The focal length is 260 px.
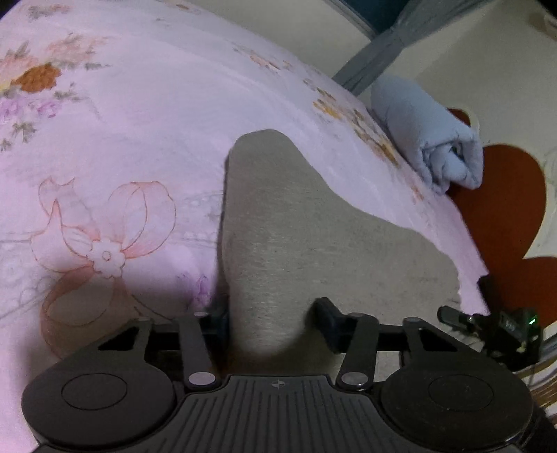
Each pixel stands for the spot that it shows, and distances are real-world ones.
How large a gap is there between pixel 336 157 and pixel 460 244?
2.612 ft

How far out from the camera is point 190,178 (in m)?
0.173

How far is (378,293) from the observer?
0.626 ft

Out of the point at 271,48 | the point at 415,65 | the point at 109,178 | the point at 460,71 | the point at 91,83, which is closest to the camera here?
the point at 109,178

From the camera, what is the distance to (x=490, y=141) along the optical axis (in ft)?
3.351

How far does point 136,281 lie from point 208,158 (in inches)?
4.67

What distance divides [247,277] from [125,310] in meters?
0.065

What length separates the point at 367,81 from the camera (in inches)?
58.15

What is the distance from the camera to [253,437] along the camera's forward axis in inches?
1.76

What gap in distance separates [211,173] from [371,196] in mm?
281

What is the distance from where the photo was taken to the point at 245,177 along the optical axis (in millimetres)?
183

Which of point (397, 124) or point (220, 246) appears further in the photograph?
point (397, 124)

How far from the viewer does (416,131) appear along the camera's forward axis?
2.822 ft

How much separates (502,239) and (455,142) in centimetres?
54.0

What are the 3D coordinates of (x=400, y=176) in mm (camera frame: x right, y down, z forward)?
(344, -195, 670)

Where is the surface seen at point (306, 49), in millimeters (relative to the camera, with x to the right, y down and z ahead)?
(174, -1255, 1332)

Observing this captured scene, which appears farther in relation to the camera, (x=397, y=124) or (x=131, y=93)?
(x=397, y=124)

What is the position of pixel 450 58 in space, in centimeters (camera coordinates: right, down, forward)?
(127.5, -139.3, 125.5)

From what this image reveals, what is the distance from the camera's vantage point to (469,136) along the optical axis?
77.6 cm

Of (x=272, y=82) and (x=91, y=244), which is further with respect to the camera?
(x=272, y=82)

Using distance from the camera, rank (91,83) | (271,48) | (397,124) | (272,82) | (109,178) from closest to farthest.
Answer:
1. (109,178)
2. (91,83)
3. (272,82)
4. (271,48)
5. (397,124)

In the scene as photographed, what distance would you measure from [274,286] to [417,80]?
2174 mm

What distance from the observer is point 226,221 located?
16.6 centimetres
